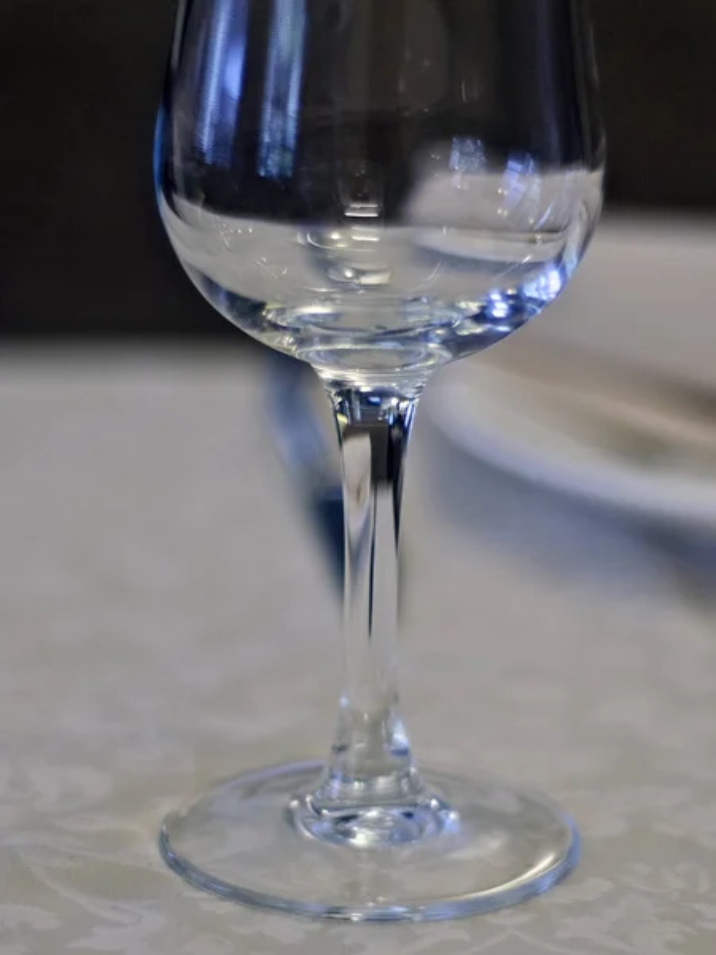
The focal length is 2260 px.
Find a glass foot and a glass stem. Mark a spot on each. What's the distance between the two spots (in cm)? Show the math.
Glass foot: at (369, 877), depth: about 32.3 cm
Glass stem: at (371, 605), depth: about 34.8 cm
Gap in the image plane: about 3.8 cm
Depth gap = 34.8 - 32.3 = 2.5 cm
Straight-line distance = sqrt(gap in the image plane^2 + depth gap^2) = sqrt(3.8^2 + 2.5^2) = 4.5 cm
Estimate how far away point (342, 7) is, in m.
0.317
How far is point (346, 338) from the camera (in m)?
0.323
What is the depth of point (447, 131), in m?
0.318
